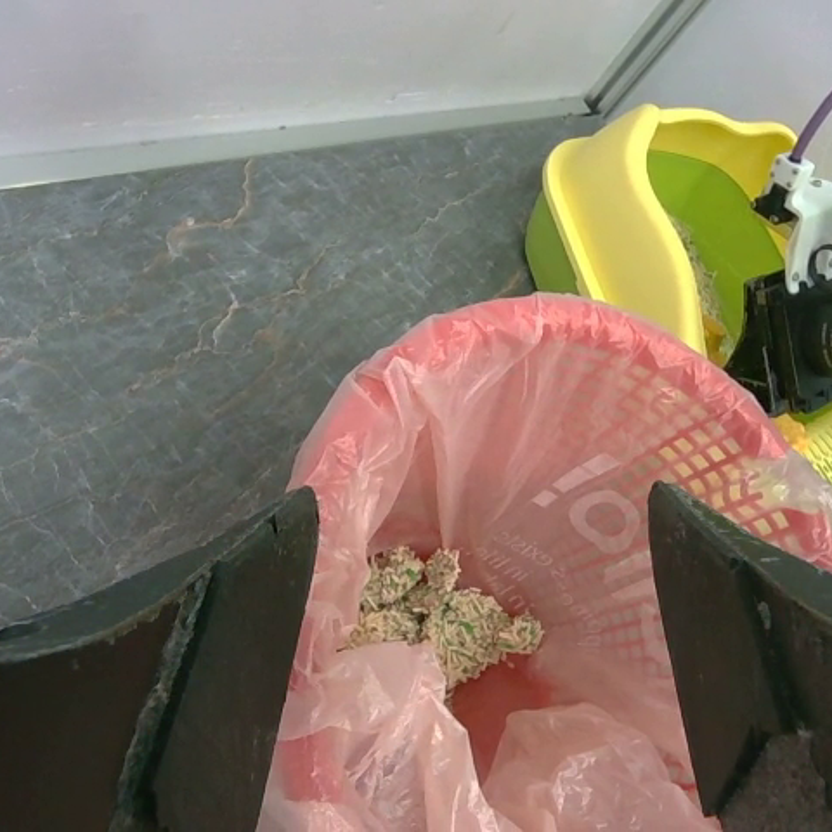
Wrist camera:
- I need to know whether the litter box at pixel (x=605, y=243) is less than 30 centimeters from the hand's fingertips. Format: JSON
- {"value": false}
